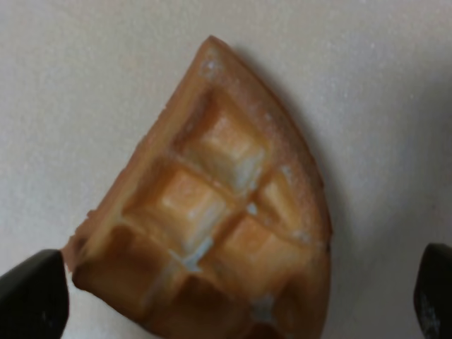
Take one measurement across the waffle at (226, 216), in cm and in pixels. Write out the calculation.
Actual size ≈ 6.7 cm
Opposite edges: (133, 153), (329, 285)
Size in the image = sqrt((329 - 133)^2 + (285 - 153)^2) = 236 px
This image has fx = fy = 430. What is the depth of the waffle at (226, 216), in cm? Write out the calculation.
Depth = focal length * actual size / size in the image = 430 * 6.7 / 236 = 12.2 cm
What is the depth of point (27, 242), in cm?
16.0
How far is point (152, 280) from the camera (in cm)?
12.2
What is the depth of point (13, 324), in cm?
8.4
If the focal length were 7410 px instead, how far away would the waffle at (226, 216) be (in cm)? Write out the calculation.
Depth = focal length * actual size / size in the image = 7410 * 6.7 / 236 = 210.4 cm
